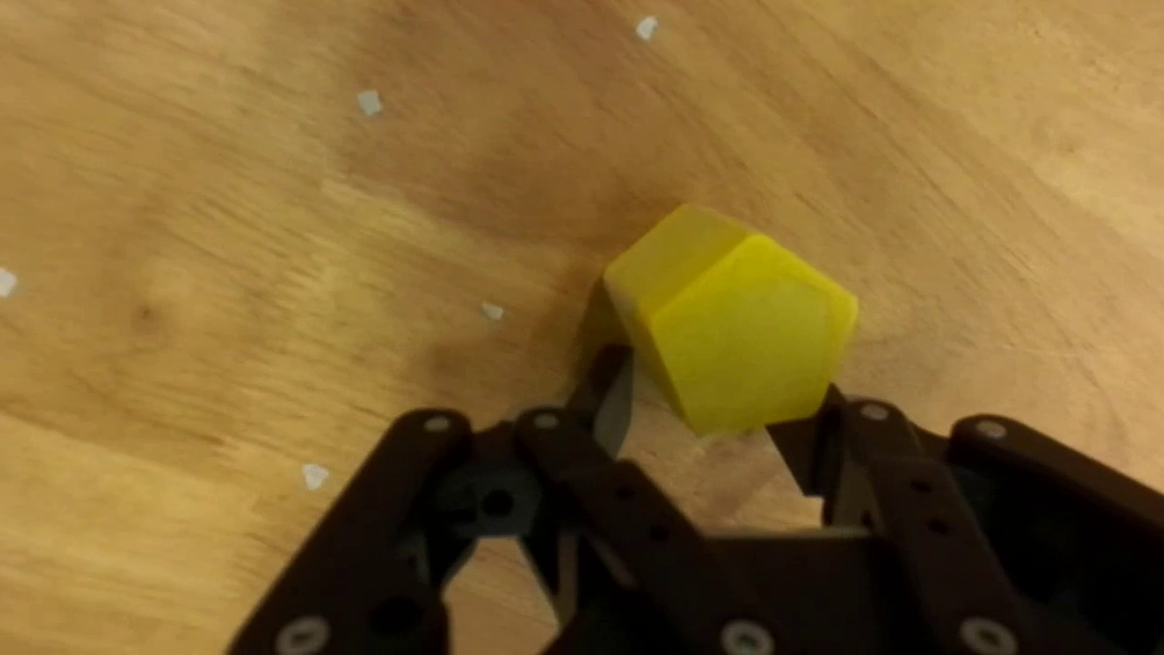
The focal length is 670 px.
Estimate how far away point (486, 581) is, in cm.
18.4
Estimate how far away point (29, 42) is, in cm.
13.2
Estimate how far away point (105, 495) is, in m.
0.163
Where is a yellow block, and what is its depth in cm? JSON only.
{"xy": [747, 337], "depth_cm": 12.6}
